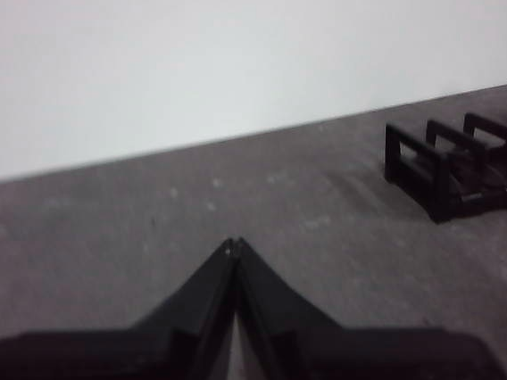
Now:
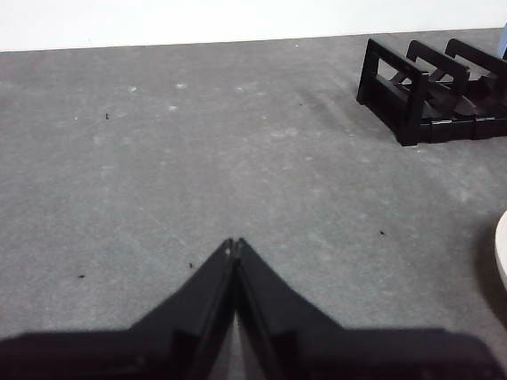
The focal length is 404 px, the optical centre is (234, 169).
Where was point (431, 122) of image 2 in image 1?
[460, 198]
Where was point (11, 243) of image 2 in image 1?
hidden
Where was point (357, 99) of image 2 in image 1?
[385, 177]
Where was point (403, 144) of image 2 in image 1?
[436, 222]
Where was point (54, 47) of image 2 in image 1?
[103, 159]
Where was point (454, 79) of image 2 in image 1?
[475, 155]
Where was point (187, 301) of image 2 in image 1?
on the gripper
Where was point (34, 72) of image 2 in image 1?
[87, 186]
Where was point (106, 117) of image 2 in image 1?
[152, 223]
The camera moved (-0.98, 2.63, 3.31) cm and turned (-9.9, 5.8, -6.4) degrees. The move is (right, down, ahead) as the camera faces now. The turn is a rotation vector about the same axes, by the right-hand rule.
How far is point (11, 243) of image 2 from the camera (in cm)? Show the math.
Match in image 1: hidden, so can't triangulate
Depth by eye ≈ 29.8 cm
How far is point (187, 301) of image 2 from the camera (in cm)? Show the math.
Match in image 1: it moves with the camera, so can't triangulate
Depth by eye ≈ 8.8 cm
